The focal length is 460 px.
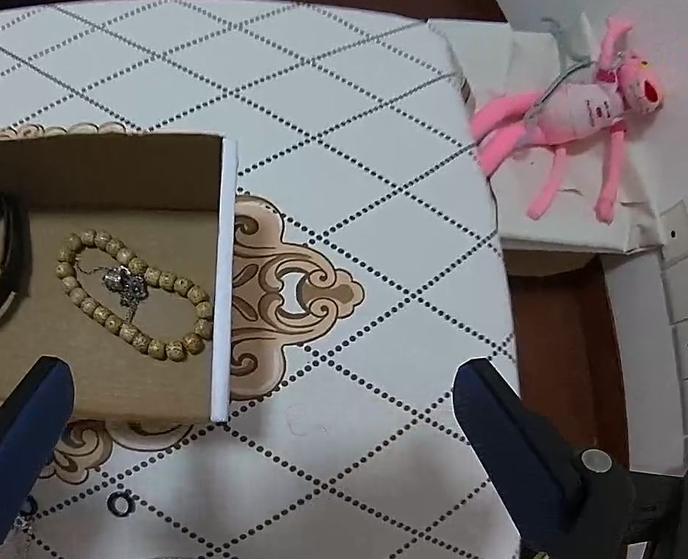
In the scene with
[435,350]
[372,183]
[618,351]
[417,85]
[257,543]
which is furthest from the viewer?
[618,351]

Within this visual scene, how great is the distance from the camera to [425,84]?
1.039 feet

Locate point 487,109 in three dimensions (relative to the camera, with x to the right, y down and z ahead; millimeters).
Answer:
(222, -245, 631)

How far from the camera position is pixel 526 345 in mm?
773

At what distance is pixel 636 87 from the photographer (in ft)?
1.758

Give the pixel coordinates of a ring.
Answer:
(119,505)

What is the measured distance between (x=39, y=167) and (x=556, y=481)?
0.237 meters

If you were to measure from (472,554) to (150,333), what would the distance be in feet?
0.720

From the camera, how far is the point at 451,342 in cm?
25.9

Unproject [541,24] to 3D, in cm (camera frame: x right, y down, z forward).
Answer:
(42.9, -49.6, 77.2)

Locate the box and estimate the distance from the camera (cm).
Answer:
(43, 172), 18.9 cm

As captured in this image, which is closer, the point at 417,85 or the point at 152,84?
the point at 152,84

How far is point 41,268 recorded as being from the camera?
0.212m

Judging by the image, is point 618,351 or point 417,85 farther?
point 618,351

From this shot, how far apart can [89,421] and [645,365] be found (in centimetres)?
79.9

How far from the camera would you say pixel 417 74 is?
1.044ft

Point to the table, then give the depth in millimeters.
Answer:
[341, 97], 295 millimeters

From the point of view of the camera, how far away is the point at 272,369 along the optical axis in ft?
0.759

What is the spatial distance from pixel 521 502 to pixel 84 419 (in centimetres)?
20.5

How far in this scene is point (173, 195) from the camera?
22.5cm

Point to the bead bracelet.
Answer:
(132,295)

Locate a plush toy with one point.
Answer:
(572, 112)
